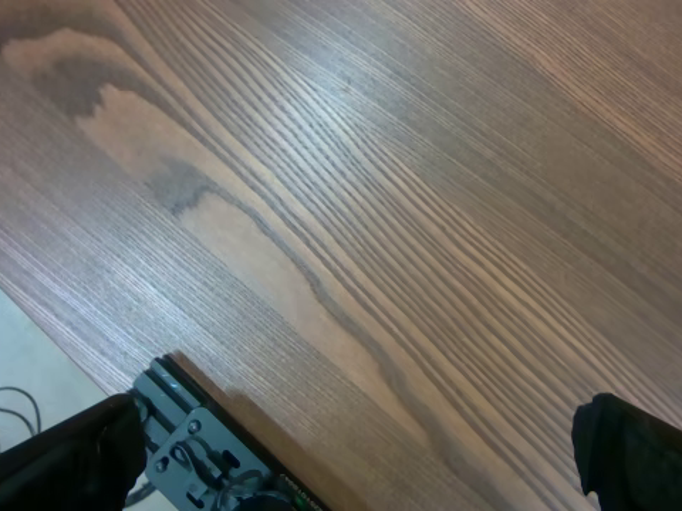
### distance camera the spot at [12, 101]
Approximately 40.5 centimeters

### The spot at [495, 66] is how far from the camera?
Approximately 34.6 centimeters

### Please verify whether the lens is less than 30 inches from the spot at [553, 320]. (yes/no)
Yes

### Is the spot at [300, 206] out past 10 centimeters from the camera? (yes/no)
Yes

